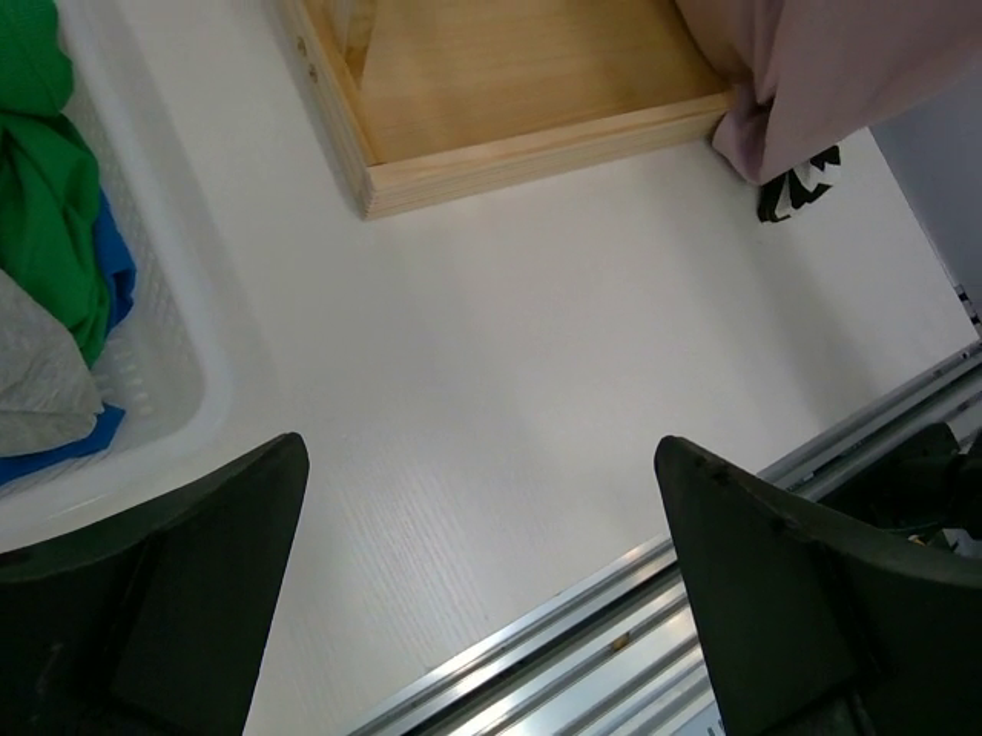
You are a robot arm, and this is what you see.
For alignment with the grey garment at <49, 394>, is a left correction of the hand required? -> yep
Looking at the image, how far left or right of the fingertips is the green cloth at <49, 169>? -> 23cm left
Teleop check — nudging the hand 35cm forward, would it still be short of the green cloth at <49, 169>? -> nope
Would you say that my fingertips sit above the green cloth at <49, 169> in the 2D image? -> nope
